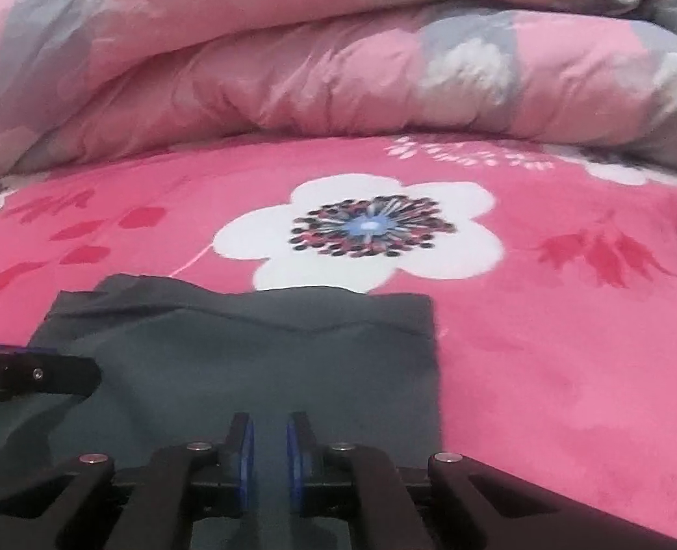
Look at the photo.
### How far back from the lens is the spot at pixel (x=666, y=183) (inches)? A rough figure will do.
about 21 inches

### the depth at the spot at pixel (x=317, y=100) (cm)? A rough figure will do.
about 60 centimetres

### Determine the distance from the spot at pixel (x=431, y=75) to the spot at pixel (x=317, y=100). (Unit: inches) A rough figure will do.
about 6 inches

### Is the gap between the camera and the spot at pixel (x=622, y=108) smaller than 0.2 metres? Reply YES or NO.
NO

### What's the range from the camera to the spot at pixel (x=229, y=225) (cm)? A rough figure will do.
about 44 centimetres

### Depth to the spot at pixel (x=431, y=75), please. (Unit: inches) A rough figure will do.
about 22 inches

